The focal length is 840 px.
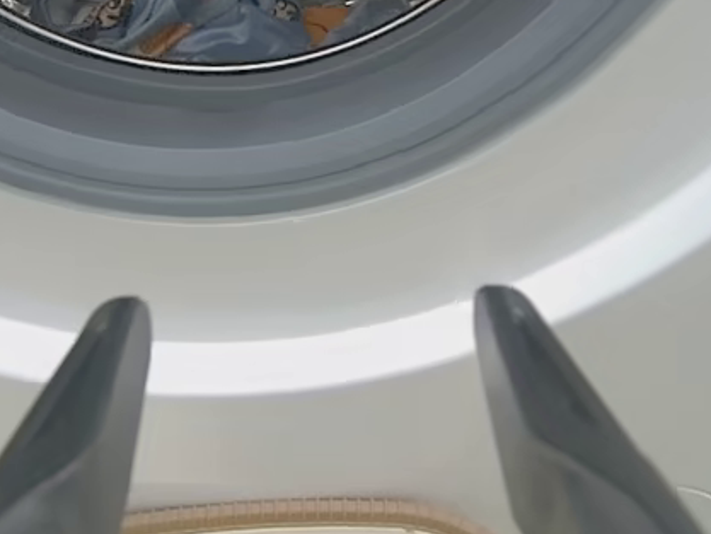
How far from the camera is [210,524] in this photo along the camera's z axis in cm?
38.6

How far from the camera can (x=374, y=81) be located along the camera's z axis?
299 millimetres

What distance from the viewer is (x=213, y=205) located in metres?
0.31

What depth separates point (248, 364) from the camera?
0.35 m
